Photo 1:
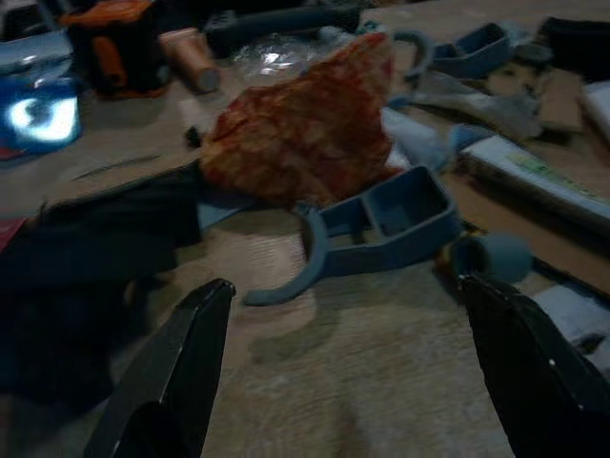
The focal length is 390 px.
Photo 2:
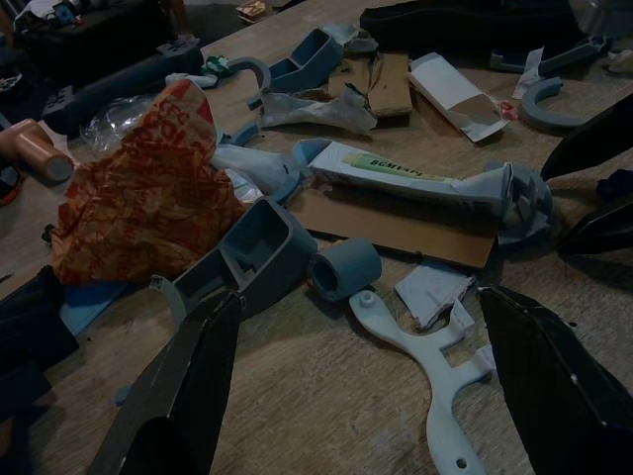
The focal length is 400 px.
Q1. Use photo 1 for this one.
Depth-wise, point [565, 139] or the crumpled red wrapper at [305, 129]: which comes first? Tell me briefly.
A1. I'd say the crumpled red wrapper at [305, 129].

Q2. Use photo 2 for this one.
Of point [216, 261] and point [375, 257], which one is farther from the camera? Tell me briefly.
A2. The more distant is point [216, 261].

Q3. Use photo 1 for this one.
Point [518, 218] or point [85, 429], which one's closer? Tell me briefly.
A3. The closer one is point [85, 429].

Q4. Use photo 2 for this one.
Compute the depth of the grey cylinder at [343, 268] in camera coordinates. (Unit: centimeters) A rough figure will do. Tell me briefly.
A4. It's 21 cm away.

